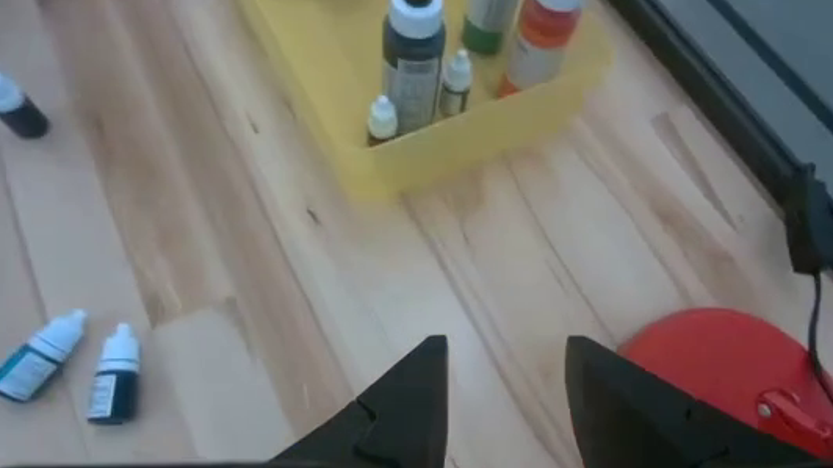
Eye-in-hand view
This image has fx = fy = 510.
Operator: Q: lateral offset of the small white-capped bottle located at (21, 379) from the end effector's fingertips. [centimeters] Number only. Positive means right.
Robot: -21.6
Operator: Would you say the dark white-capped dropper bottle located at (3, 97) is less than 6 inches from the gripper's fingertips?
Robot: Nope
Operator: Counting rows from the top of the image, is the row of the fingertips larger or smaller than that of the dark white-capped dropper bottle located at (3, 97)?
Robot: Larger
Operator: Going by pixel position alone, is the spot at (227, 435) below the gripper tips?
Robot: Yep
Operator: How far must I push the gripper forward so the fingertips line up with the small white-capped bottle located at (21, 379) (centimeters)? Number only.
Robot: 10.5
